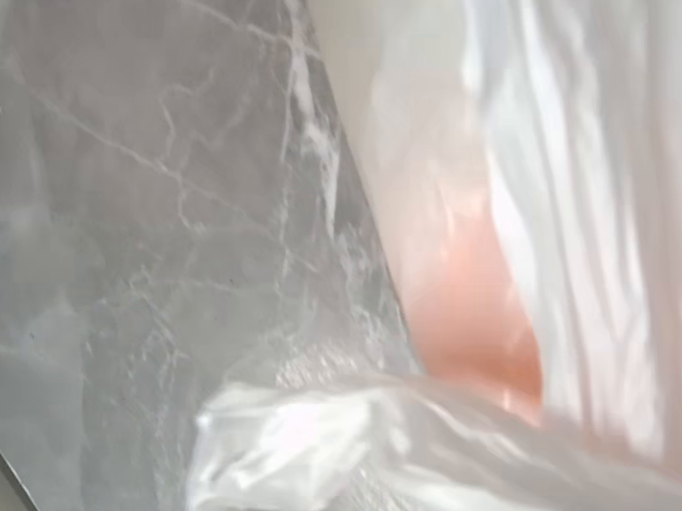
(1) please estimate depth for point (196, 411)
Solution: The z-distance from the camera to point (196, 411) is 0.209 m.
(2) please estimate depth for point (263, 146)
Solution: The z-distance from the camera to point (263, 146) is 0.203 m.
(3) please estimate depth for point (297, 211)
Solution: The z-distance from the camera to point (297, 211) is 0.196 m.
(4) please estimate depth for point (153, 84)
Solution: The z-distance from the camera to point (153, 84) is 0.226 m.
(5) please estimate depth for point (207, 240)
Solution: The z-distance from the camera to point (207, 240) is 0.211 m.
